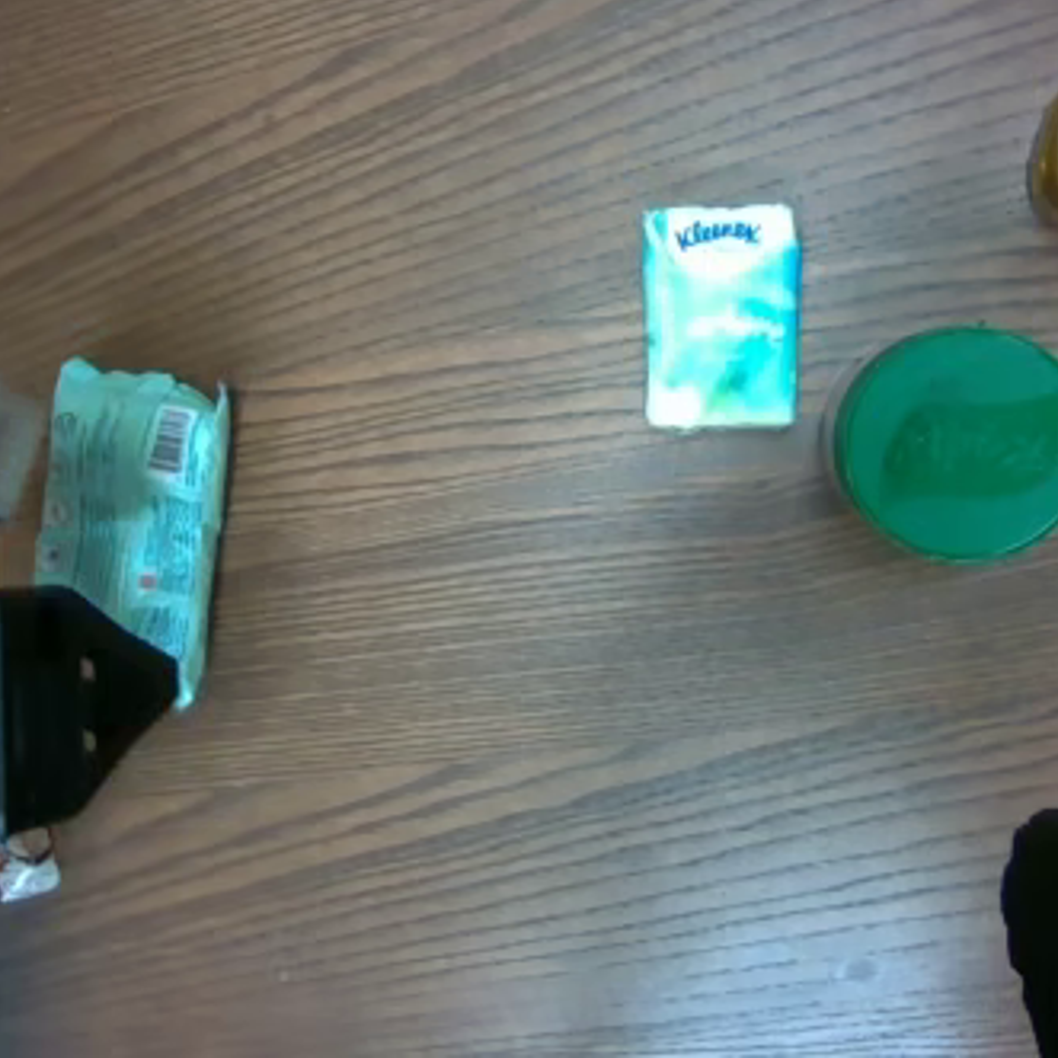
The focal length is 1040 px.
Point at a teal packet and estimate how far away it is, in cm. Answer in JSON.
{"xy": [723, 260], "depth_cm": 34.9}
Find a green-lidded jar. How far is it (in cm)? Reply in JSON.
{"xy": [957, 429], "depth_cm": 28.3}
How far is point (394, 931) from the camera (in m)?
0.421
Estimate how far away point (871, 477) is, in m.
0.289
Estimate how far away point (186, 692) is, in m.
0.412
